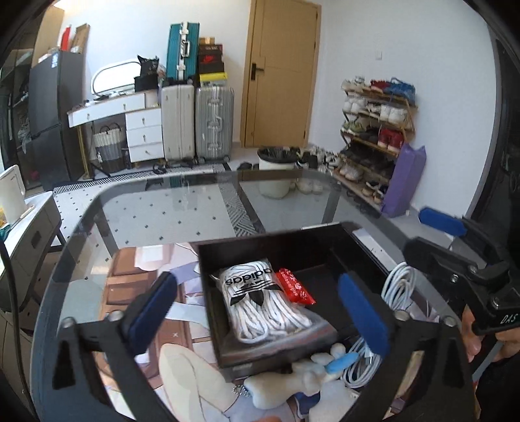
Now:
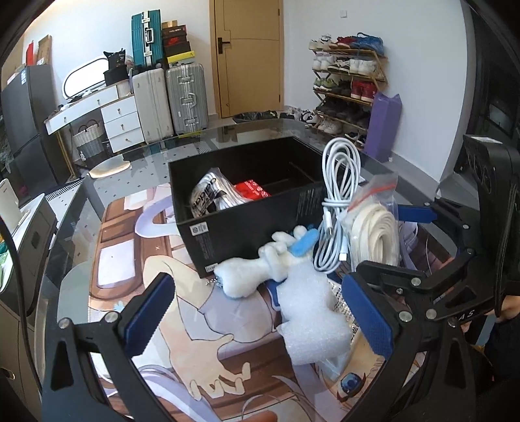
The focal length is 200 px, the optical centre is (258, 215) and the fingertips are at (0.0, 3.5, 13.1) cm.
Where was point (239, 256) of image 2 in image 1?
[272, 370]
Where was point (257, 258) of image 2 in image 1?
[291, 374]
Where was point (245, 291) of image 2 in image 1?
[275, 405]
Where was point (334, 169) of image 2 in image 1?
[393, 294]
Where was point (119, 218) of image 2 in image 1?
[128, 277]
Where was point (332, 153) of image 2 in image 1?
[395, 281]
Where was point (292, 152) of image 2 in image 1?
[336, 240]
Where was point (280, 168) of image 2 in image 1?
[319, 254]
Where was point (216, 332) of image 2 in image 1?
out of view
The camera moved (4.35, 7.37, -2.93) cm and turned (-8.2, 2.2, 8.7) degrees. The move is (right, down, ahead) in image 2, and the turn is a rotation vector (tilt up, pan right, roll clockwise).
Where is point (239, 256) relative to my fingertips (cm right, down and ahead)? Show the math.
Match in image 1: (272, 370)
Lens distortion: too large to triangulate
Depth by eye ≈ 18.4 cm
Right of the camera = (x − centre x) × depth ÷ focal length = (239 − 258) × 18.4 ÷ 200 = -1.7 cm
Down from the camera = (y − centre y) × depth ÷ focal length = (256 − 215) × 18.4 ÷ 200 = 3.8 cm
Offset = (right, down, depth) − fingertips = (-1.7, 3.8, 18.4) − (0.0, 3.5, 13.1) = (-1.7, 0.3, 5.3) cm
Would closing now pinch that exact spot? no
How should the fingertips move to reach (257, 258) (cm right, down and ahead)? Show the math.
Match in image 1: (291, 374)
Lens distortion: too large to triangulate
Depth by eye ≈ 17.8 cm
Right of the camera = (x − centre x) × depth ÷ focal length = (257 − 258) × 17.8 ÷ 200 = -0.1 cm
Down from the camera = (y − centre y) × depth ÷ focal length = (258 − 215) × 17.8 ÷ 200 = 3.8 cm
Offset = (right, down, depth) − fingertips = (-0.1, 3.8, 17.8) − (0.0, 3.5, 13.1) = (-0.1, 0.3, 4.7) cm
Would closing now pinch that exact spot? no
